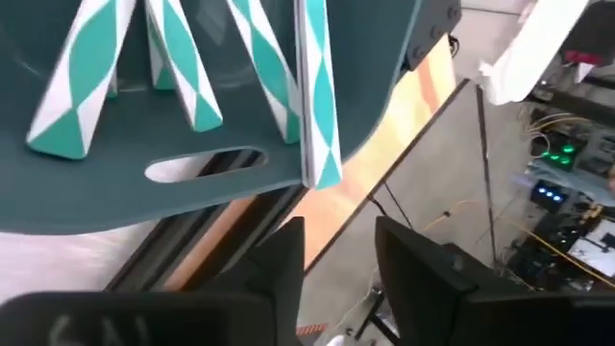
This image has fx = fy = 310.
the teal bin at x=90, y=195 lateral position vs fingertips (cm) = left by 7.1
